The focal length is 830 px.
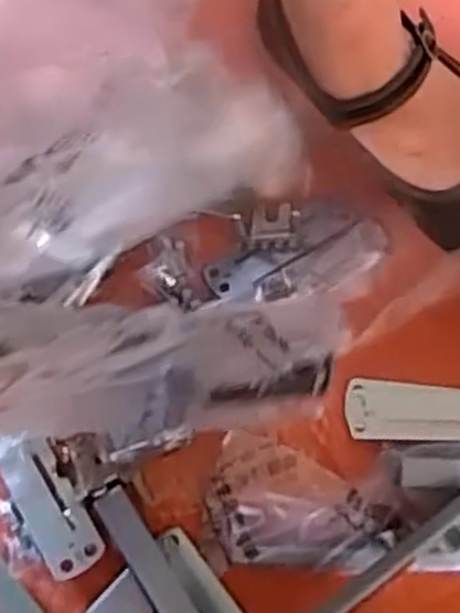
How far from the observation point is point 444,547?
42.5 cm

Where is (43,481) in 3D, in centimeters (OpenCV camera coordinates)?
(-9.5, 8.9, 45.5)

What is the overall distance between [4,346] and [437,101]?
28.8 cm

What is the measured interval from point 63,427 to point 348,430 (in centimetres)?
21.8

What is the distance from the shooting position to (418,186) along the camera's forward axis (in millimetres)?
458

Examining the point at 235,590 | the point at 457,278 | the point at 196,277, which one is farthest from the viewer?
the point at 196,277

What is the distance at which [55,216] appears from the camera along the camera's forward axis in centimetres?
26.0

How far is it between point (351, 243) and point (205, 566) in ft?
0.607

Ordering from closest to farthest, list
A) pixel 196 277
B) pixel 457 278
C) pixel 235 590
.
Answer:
pixel 457 278 → pixel 235 590 → pixel 196 277

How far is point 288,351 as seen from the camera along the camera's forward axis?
0.323 m

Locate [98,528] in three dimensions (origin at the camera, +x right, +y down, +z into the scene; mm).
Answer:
(-65, 111, 448)

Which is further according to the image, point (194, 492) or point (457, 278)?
point (194, 492)

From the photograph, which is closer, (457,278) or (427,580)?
(457,278)

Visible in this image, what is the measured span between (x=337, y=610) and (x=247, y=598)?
6.2 cm

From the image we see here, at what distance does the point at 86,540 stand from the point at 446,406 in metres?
0.202

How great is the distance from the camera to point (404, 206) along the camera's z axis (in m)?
0.481

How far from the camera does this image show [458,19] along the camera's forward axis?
1.788 feet

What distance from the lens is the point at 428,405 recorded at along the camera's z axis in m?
0.464

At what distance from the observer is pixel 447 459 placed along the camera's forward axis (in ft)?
1.385

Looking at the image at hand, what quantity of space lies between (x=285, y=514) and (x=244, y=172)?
22.9 cm

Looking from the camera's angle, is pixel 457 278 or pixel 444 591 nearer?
pixel 457 278

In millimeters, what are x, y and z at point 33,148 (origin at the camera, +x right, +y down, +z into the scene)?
(-69, -56, 296)

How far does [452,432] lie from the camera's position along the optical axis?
46.2 centimetres
